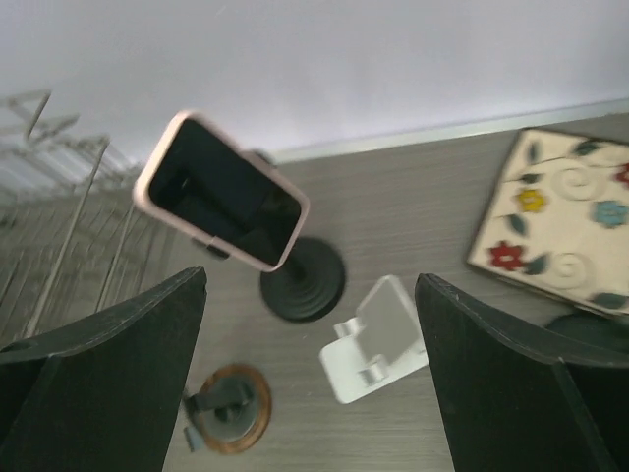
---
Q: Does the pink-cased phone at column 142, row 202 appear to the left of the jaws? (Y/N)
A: Y
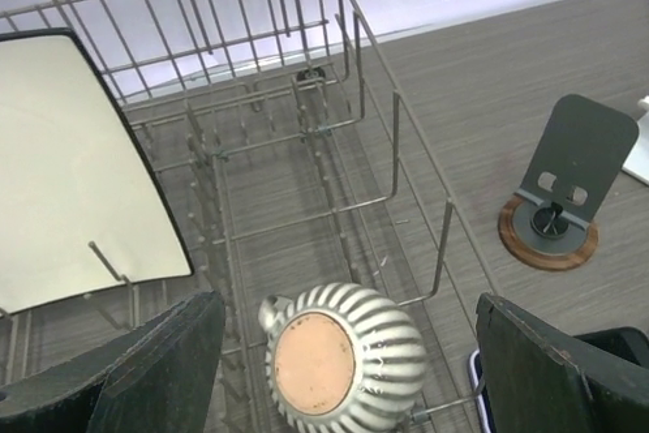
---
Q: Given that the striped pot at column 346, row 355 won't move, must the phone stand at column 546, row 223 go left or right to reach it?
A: left
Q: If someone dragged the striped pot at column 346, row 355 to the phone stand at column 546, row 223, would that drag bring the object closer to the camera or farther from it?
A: farther
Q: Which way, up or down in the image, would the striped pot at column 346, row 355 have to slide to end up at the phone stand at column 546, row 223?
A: up
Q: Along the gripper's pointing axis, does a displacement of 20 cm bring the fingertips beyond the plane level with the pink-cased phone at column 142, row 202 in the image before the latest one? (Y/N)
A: Y
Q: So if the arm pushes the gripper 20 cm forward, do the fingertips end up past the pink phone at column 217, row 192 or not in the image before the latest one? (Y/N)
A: Y
